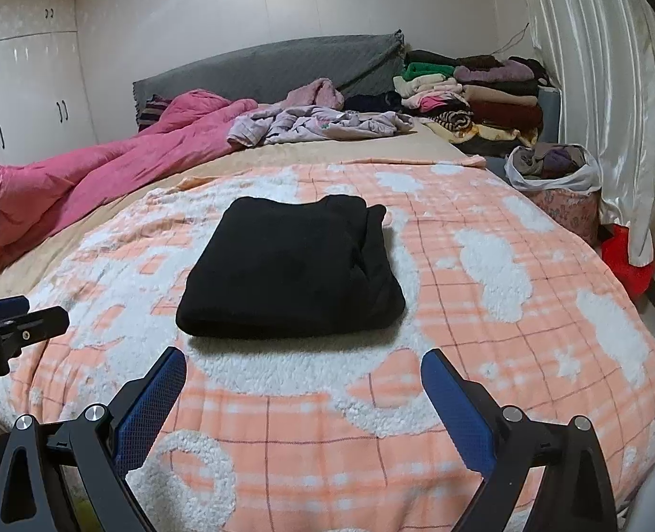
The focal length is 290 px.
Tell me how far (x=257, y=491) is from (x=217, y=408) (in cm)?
7.6

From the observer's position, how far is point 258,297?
0.24 meters

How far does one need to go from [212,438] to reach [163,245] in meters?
0.35

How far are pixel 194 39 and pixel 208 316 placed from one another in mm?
2585

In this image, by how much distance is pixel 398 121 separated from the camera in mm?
974

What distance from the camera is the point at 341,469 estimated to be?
160 millimetres

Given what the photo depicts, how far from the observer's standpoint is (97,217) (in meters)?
0.67

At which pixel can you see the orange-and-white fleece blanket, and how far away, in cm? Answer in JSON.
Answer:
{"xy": [472, 339], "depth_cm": 23.0}

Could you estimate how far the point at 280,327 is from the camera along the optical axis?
0.24 m

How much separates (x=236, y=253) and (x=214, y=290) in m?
0.05

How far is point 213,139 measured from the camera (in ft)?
3.27

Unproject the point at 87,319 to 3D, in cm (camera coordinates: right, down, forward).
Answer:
(-31.5, 7.0, 28.5)

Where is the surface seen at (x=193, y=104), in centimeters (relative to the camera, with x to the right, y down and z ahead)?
(-84.1, -105.4, 153.6)

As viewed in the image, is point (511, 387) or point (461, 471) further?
point (511, 387)

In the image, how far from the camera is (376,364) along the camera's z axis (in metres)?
0.23

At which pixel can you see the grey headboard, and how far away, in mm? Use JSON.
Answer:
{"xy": [268, 77], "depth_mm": 1758}

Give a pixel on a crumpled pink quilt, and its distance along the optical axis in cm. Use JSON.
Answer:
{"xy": [83, 182], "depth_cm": 75.1}

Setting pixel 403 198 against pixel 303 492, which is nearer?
pixel 303 492

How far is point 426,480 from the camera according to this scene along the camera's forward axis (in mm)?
145

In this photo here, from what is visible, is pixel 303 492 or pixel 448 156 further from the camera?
pixel 448 156

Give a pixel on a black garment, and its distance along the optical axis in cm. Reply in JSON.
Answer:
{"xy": [294, 270], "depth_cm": 25.2}
